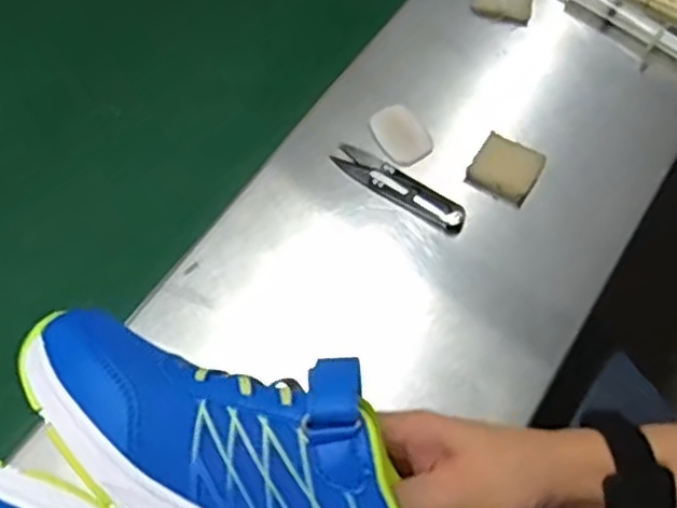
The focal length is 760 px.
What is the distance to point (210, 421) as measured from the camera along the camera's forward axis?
312mm

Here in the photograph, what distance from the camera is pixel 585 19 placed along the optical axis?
604mm

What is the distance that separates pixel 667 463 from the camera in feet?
1.186

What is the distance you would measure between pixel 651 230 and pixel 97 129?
950mm

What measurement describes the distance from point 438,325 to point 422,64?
0.709 ft

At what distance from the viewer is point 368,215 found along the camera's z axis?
0.513 metres

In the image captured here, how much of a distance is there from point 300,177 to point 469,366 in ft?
0.570

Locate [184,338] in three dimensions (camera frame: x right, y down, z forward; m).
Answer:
(-0.094, 0.052, 0.474)

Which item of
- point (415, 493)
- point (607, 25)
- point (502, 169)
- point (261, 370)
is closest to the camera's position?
point (415, 493)

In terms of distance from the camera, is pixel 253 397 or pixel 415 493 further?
pixel 415 493

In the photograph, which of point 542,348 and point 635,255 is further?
point 635,255

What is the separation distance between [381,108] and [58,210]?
0.841 feet

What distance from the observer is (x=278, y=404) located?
0.317m

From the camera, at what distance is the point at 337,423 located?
0.306m

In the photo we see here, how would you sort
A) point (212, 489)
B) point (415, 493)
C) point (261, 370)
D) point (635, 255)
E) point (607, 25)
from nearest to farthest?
point (212, 489) < point (415, 493) < point (261, 370) < point (607, 25) < point (635, 255)

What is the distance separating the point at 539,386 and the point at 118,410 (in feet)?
0.861

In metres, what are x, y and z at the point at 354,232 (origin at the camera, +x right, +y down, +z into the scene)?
(0.011, -0.015, 0.508)

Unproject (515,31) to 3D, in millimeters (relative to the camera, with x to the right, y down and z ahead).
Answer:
(142, -178, 601)

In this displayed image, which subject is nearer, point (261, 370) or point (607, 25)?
point (261, 370)

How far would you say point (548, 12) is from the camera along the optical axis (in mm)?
609

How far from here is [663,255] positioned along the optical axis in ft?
4.043

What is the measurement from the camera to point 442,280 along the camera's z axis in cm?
49.8

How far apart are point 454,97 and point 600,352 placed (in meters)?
0.242
